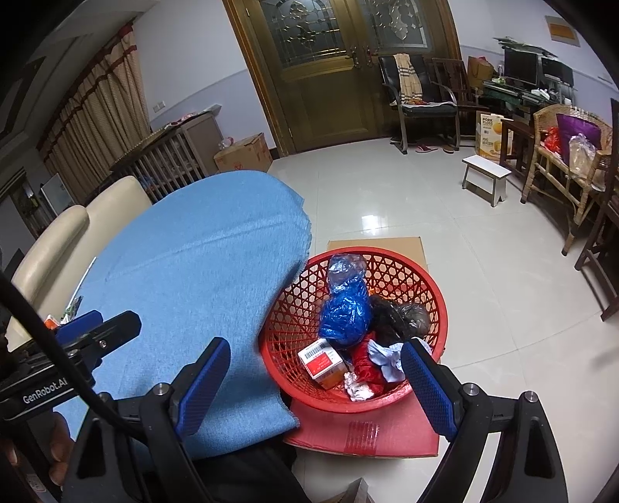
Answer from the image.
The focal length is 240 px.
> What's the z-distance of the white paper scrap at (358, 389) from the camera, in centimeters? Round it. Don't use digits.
Twenty-nine centimetres
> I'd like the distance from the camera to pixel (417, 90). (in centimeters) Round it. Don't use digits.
One hundred sixty-five centimetres
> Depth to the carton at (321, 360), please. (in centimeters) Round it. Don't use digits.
Thirty-one centimetres
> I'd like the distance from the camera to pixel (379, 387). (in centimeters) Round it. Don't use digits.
Twenty-eight centimetres
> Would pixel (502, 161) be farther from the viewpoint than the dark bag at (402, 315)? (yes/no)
Yes
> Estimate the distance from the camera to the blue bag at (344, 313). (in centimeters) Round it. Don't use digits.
Thirty-one centimetres
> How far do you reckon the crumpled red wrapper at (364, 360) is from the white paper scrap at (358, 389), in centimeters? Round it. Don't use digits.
Four centimetres
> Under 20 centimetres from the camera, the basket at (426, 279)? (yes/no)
No
